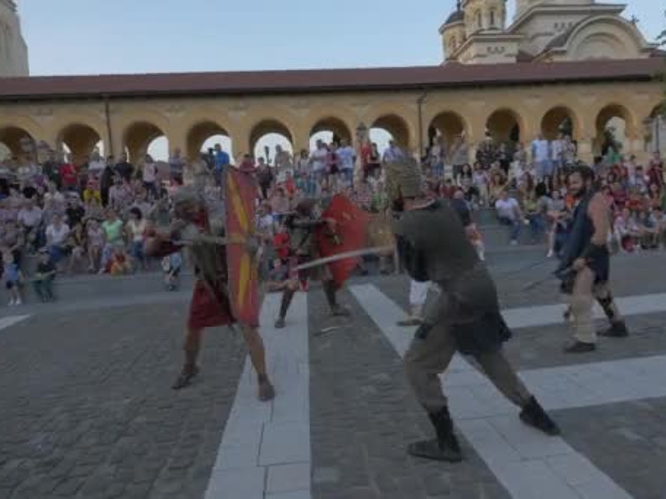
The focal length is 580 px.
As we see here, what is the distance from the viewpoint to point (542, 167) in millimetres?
17422

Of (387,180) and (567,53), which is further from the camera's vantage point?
(567,53)

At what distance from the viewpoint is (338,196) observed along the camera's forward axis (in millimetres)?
7859

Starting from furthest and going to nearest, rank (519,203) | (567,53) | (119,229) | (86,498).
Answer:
(567,53) → (519,203) → (119,229) → (86,498)

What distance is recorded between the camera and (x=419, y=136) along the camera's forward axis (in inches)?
1156

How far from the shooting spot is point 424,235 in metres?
3.68

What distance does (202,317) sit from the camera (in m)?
5.45

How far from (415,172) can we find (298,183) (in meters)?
14.5

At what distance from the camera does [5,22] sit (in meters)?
62.6

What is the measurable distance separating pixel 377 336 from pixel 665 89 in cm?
2774

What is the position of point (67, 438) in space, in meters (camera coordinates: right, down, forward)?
(-2.09, 1.49, 4.59)

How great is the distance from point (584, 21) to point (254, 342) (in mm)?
43760

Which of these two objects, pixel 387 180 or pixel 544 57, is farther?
pixel 544 57

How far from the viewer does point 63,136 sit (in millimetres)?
29203

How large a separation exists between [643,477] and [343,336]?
4.34 m

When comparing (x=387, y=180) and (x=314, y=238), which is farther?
(x=314, y=238)

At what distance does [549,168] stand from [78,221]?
13391 mm

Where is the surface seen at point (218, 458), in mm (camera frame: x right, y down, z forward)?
(-791, 1446, 4008)

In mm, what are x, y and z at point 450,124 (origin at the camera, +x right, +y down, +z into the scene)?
(6617, -7029, 32687)

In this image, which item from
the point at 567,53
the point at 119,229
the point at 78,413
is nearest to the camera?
the point at 78,413

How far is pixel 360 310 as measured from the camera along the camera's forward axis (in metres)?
9.02

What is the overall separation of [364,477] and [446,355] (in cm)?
92

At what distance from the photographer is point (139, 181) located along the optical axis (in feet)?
57.3
